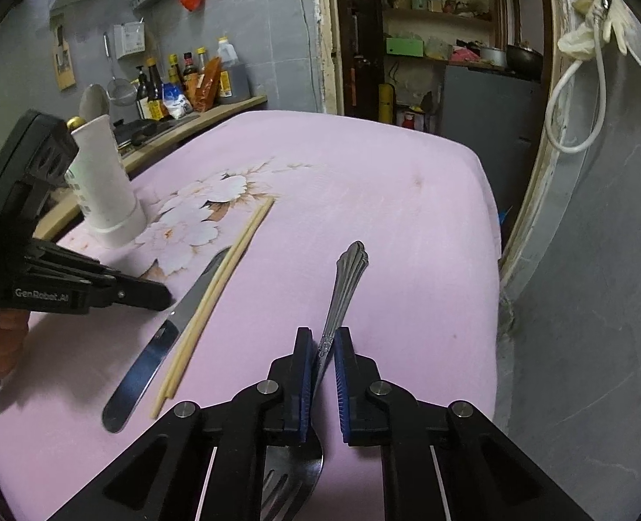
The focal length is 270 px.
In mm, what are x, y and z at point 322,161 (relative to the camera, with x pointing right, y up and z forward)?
(3, 115, 296)

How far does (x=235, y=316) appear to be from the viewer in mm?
151

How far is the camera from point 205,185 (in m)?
0.28

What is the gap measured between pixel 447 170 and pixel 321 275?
0.686ft

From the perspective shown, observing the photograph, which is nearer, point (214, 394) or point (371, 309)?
point (214, 394)

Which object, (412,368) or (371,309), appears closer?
(412,368)

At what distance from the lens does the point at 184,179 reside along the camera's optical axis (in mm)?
308

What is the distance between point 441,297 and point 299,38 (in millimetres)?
868

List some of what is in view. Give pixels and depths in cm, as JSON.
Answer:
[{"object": "knife", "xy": [169, 328], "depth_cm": 14.7}, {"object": "chopsticks", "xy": [211, 295], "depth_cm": 16.4}, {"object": "fork", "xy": [344, 289], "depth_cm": 15.8}, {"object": "tall white utensil holder", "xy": [103, 184], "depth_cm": 18.6}]

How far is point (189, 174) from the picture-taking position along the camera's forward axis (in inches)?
12.39

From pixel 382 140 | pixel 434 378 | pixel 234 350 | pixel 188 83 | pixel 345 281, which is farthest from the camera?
pixel 188 83

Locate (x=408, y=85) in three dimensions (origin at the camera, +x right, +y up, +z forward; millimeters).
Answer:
(647, 1285, 1589)

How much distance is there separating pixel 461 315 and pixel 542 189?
2.749ft

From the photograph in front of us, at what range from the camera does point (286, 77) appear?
731 mm

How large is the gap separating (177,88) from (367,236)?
0.99 metres

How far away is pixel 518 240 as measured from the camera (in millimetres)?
783

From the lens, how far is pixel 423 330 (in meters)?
0.13

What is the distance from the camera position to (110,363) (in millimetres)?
127
